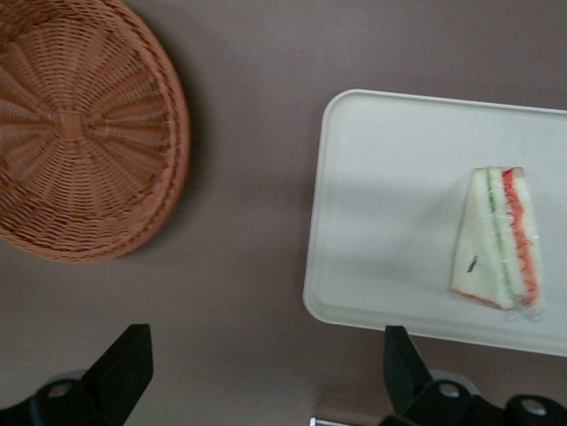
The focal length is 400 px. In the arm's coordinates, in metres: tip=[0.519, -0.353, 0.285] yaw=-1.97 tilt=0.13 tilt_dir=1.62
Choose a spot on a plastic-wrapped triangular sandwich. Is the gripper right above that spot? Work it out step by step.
Plastic-wrapped triangular sandwich: pixel (497, 271)
Where the gripper would land: (318, 194)
Gap right in the picture ≈ 0.170 m
Gap up in the picture ≈ -0.056 m
Picture right, in the arm's axes = (cos(yaw), sin(yaw)) = (cos(-1.97), sin(-1.97)) = (-0.389, -0.921)
Picture up, in the arm's axes = (-sin(yaw), cos(yaw)) = (0.921, -0.389)
Move = gap right * picture right + gap up * picture up = 0.170 * (-0.389, -0.921) + (-0.056) * (0.921, -0.389) = (-0.118, -0.135) m
New position = tip + move = (0.519, -0.353) + (-0.118, -0.135) = (0.401, -0.488) m
Length of the move = sqrt((-0.118)^2 + (-0.135)^2) = 0.179 m
Lined up (within 0.02 m)? 0.179 >= 0.02, so no
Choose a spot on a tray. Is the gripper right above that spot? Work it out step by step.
Tray: pixel (397, 158)
Where the gripper would land: (318, 194)
Gap right in the picture ≈ 0.084 m
Gap up in the picture ≈ 0.041 m
Picture right, in the arm's axes = (cos(yaw), sin(yaw)) = (cos(-1.97), sin(-1.97)) = (-0.389, -0.921)
Picture up, in the arm's axes = (-sin(yaw), cos(yaw)) = (0.921, -0.389)
Move = gap right * picture right + gap up * picture up = 0.084 * (-0.389, -0.921) + 0.041 * (0.921, -0.389) = (0.005, -0.093) m
New position = tip + move = (0.519, -0.353) + (0.005, -0.093) = (0.524, -0.446) m
Length of the move = sqrt(0.005^2 + (-0.093)^2) = 0.093 m
Lined up (within 0.02 m)? 0.093 >= 0.02, so no
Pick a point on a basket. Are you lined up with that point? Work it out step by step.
Basket: pixel (81, 119)
Where the gripper would land: (318, 194)
Gap right in the picture ≈ -0.260 m
Gap up in the picture ≈ 0.084 m
Picture right, in the arm's axes = (cos(yaw), sin(yaw)) = (cos(-1.97), sin(-1.97)) = (-0.389, -0.921)
Picture up, in the arm's axes = (-sin(yaw), cos(yaw)) = (0.921, -0.389)
Move = gap right * picture right + gap up * picture up = -0.260 * (-0.389, -0.921) + 0.084 * (0.921, -0.389) = (0.179, 0.207) m
New position = tip + move = (0.519, -0.353) + (0.179, 0.207) = (0.698, -0.146) m
Length of the move = sqrt(0.179^2 + 0.207^2) = 0.274 m
Lined up (within 0.02 m)? 0.274 >= 0.02, so no
